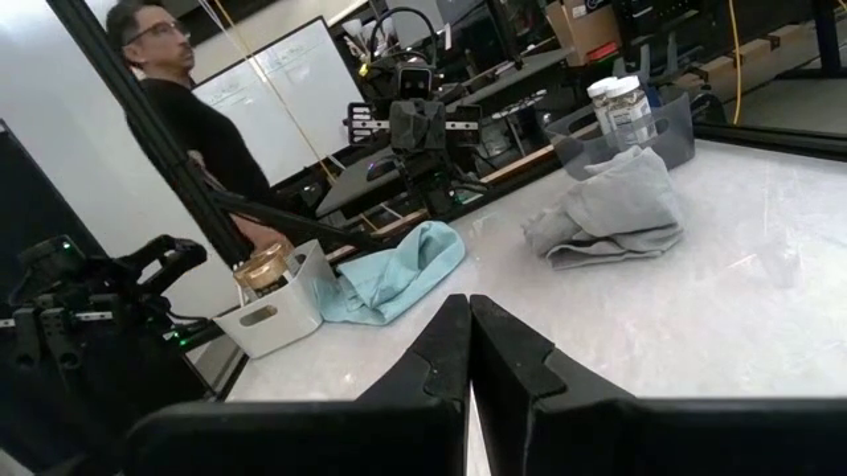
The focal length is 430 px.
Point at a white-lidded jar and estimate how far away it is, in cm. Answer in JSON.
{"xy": [630, 113], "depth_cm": 60.0}
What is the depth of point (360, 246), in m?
0.769
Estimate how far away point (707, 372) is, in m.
0.272
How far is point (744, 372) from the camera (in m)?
0.260
